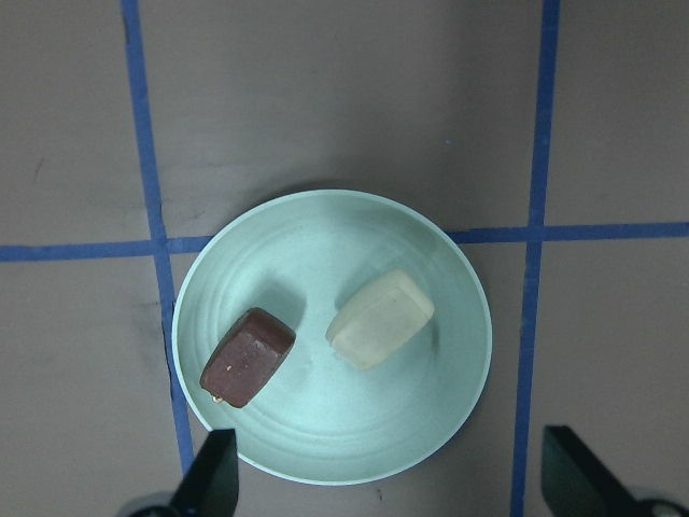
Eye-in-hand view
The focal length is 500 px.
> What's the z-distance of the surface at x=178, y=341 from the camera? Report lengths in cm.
Its depth is about 31.3 centimeters.
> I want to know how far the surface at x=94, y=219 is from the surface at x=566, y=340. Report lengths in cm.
Roughly 32.1 centimeters in a straight line.
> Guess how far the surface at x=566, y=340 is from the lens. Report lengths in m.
That's 0.338 meters.
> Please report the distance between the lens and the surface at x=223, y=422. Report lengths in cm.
Approximately 33.2 centimeters.
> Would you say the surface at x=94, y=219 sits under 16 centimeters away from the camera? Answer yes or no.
no
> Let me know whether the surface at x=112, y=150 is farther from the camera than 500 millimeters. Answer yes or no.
no
